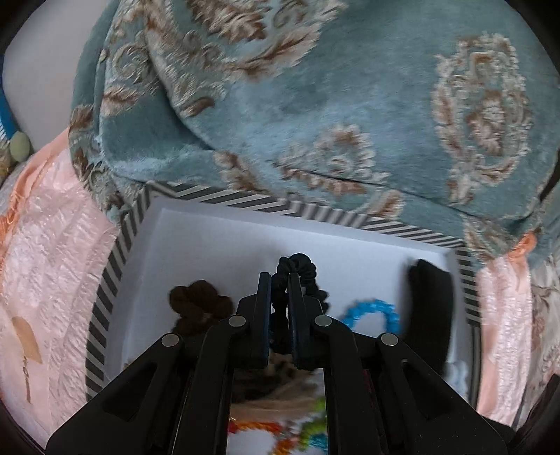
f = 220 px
(1) what is distance of the brown bow at [200, 305] to the camera
Give it in centimeters. Tell me briefly.
Solution: Depth: 12.0 cm.
(2) what is distance of the surface at [321, 166] to the camera
Give it in centimeters. Tell me briefly.
Solution: Depth: 19.4 cm.
(3) what is distance of the teal patterned blanket at [315, 105] to the camera
Give it in centimeters. Tell me briefly.
Solution: Depth: 16.9 cm.
(4) what is distance of the surface at [107, 301] to the camera
Give it in centimeters. Tell me briefly.
Solution: Depth: 10.5 cm.
(5) what is distance of the surface at [214, 172] to the camera
Give it in centimeters. Tell me briefly.
Solution: Depth: 18.5 cm.
(6) what is distance of the surface at [311, 253] to the camera
Give it in centimeters. Tell me briefly.
Solution: Depth: 17.7 cm.
